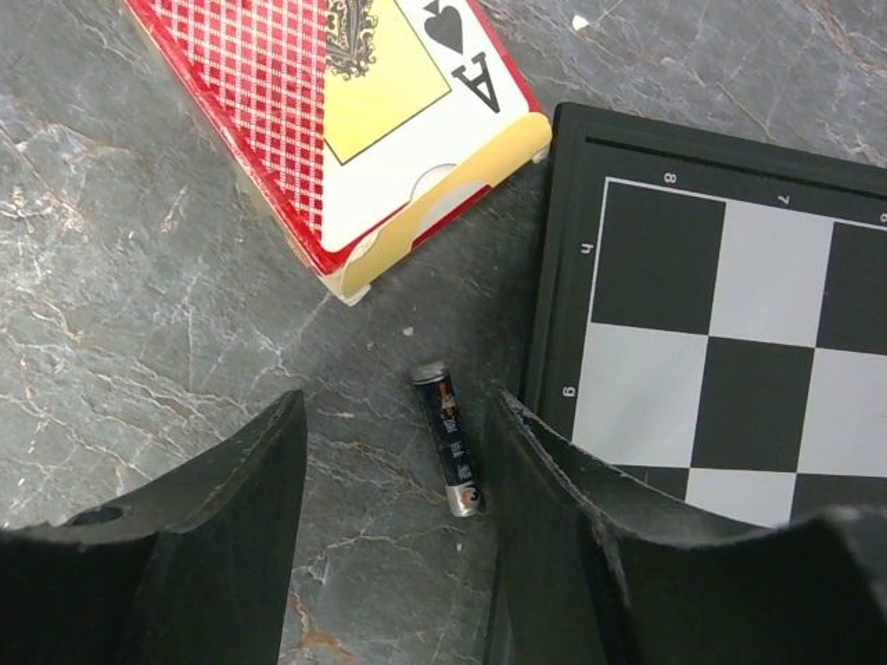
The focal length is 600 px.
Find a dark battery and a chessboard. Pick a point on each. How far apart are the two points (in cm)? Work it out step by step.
Dark battery: pixel (431, 374), depth ≈ 15.3 cm
Chessboard: pixel (761, 352), depth ≈ 16.2 cm
Offset across the image ≈ 9.0 cm
Depth offset = 16.2 − 15.3 = 0.9 cm
Straight-line distance = √(offset across the image² + depth offset²) = √(9.0² + 0.9²) = 9.0 cm
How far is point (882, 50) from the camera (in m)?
0.19
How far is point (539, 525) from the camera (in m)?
0.09
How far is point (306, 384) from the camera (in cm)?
15.4
